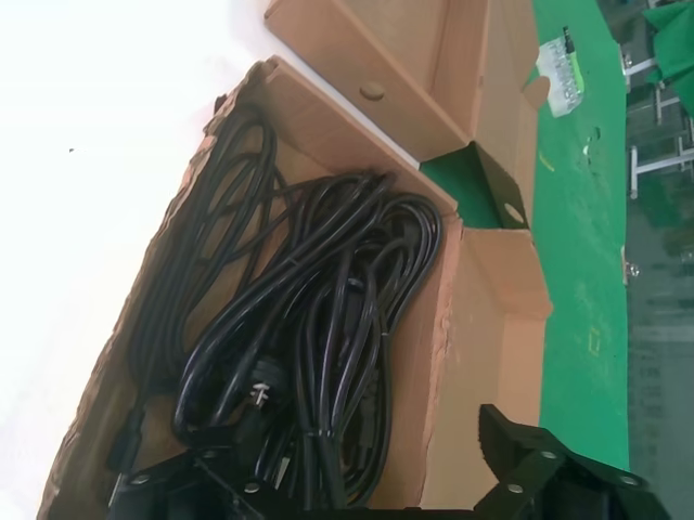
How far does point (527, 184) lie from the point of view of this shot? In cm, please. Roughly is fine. 53cm.
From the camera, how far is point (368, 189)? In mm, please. Approximately 270mm.
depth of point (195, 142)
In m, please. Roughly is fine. 0.25m.
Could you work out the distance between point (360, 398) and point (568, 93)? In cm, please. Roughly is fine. They're about 60cm apart.
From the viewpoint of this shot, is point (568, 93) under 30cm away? Nope
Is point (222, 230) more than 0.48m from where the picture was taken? Nope
